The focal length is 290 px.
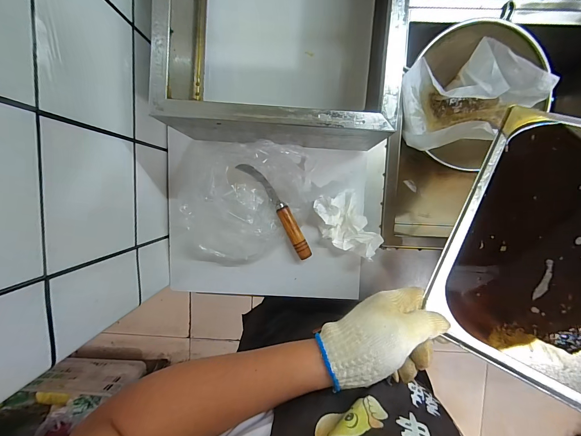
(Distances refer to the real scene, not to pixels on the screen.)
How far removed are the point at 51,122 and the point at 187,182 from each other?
0.699 ft

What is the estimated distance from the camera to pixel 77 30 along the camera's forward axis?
1.058 ft

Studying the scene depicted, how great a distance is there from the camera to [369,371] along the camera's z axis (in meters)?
0.269

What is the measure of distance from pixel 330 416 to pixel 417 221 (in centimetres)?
83.5

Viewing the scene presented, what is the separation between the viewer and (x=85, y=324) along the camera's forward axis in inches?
13.37

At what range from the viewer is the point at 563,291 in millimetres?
412

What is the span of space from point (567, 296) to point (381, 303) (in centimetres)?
31.8

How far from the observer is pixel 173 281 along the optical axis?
556 millimetres

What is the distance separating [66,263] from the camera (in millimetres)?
323

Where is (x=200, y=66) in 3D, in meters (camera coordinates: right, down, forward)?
(-0.156, -0.262, 0.503)

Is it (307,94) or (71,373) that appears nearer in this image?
(307,94)

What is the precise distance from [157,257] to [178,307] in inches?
67.80

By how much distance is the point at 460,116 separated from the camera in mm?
555

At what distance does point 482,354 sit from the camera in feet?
0.968

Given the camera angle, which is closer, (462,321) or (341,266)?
(462,321)

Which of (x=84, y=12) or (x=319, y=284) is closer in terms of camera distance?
(x=84, y=12)

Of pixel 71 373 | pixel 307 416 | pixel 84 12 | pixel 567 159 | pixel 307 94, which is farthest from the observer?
pixel 71 373

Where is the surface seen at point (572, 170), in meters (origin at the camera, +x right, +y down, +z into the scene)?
(0.380, -0.064, 0.393)

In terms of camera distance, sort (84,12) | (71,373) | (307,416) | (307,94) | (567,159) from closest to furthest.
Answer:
(307,416) → (84,12) → (567,159) → (307,94) → (71,373)

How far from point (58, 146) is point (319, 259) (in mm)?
397

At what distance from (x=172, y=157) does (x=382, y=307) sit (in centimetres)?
44.2

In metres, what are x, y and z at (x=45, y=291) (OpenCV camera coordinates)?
(-0.240, 0.072, 0.285)

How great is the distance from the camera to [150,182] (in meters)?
0.486
